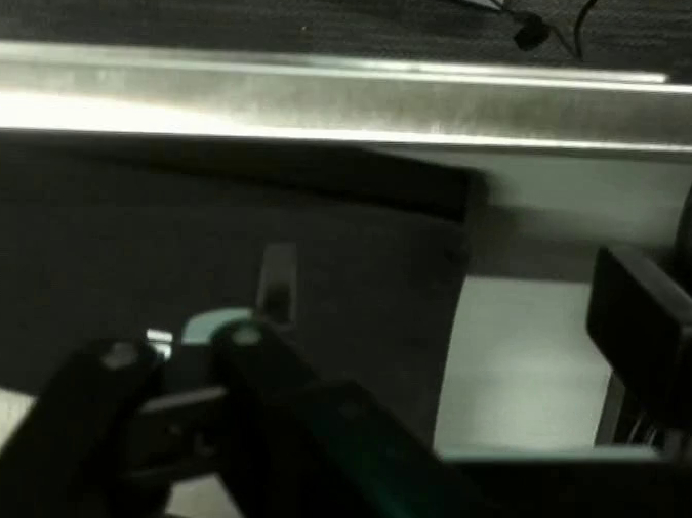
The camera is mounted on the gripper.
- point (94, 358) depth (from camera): 0.11 metres
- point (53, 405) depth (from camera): 0.10 metres
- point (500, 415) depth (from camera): 0.27 metres
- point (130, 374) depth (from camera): 0.11 metres
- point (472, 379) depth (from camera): 0.27 metres
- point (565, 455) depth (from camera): 0.10 metres
